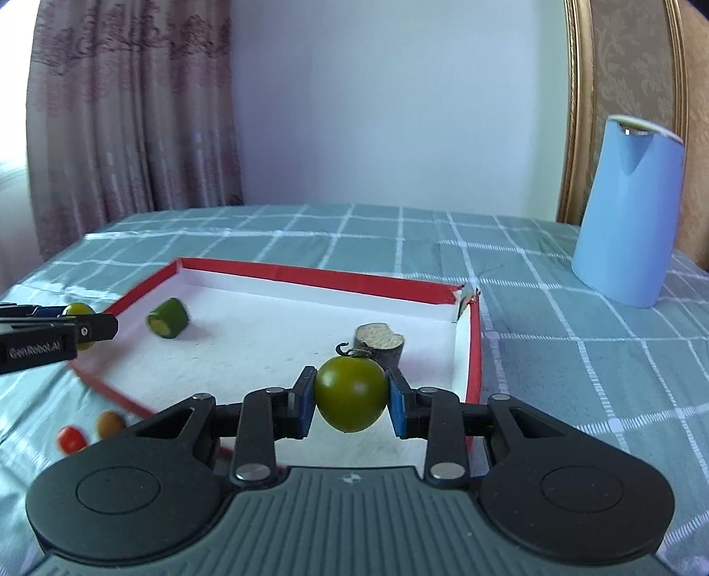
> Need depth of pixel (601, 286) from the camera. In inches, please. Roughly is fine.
13
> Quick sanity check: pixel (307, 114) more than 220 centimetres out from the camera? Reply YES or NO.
NO.
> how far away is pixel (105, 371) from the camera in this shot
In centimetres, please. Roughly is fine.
23
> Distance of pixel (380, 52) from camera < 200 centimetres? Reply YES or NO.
YES.
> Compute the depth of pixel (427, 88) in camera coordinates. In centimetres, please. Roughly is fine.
87
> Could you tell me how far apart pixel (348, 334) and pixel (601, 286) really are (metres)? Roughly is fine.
0.33
